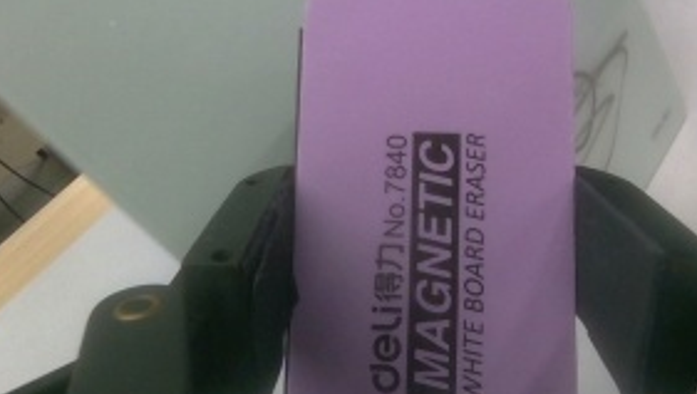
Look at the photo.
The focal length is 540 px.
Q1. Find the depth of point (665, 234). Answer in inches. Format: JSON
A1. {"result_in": 2.6}

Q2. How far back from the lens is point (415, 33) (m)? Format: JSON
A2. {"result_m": 0.087}

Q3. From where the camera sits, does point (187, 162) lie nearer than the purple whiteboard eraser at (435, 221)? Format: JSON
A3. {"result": false}

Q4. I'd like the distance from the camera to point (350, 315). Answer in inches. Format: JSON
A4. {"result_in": 3.3}

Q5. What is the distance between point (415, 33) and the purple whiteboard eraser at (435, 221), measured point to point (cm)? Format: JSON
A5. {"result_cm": 3.1}

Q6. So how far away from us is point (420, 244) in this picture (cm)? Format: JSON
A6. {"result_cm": 8.4}

